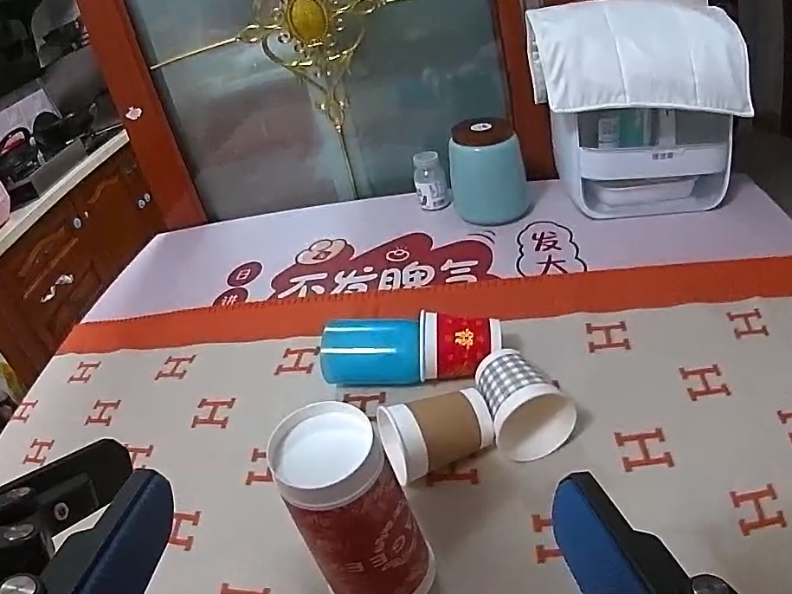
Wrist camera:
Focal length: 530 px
If the teal jar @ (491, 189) rolls and bumps the blue cup @ (361, 352), does the blue cup @ (361, 352) get pushed left or right as the camera sees it?
A. left
B. right
A
If the robot must leave behind whichever item appears nearer the top of the photo, which of the small bottle @ (428, 177) or the tall red paper cup @ (346, 501) does it take?
A. the small bottle
B. the tall red paper cup
B
If a tape measure were stretched from the teal jar to the blue cup @ (361, 352), which way would it unroll in the image, left or right?
A. left
B. right
A
A rangefinder aimed at the teal jar accidentally measured the tall red paper cup @ (346, 501) instead. Is the resulting reading for the teal jar too high or too low?
A. too high
B. too low
B
